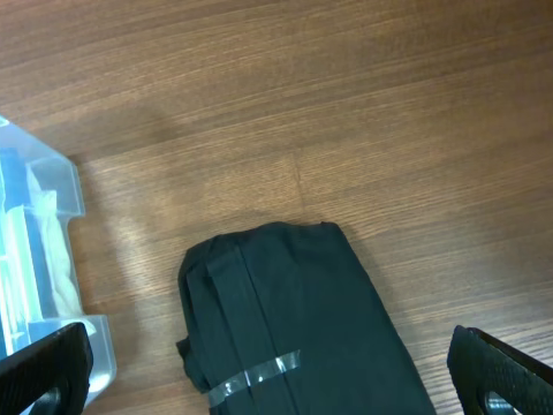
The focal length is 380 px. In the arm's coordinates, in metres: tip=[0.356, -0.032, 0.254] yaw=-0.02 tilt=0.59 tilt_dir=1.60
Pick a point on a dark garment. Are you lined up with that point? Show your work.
Dark garment: at (278, 293)
Where the gripper would land: (289, 289)
Error right in the picture ≈ -0.010 m
Error up in the picture ≈ -0.003 m
Picture right, in the arm's axes = (cos(yaw), sin(yaw)) = (cos(-0.02), sin(-0.02)) = (1.000, -0.020)
Picture up, in the arm's axes = (-sin(yaw), cos(yaw)) = (0.020, 1.000)
Move = error right × picture right + error up × picture up = -0.010 × (1.000, -0.020) + (-0.003) × (0.020, 1.000) = (-0.010, -0.003) m
New position = tip + move = (0.356, -0.032) + (-0.010, -0.003) = (0.346, -0.035) m
Distance to move = √((-0.010)² + (-0.003)²) = 0.010 m
Lined up (within 0.02 m)? 0.010 < 0.02, so yes
